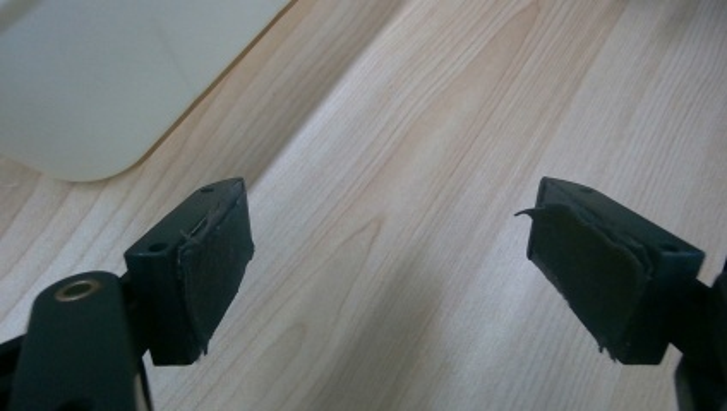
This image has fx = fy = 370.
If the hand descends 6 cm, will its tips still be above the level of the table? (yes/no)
No.

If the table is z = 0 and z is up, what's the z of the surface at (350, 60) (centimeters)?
Approx. 0 cm.

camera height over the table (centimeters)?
Approx. 14 cm.

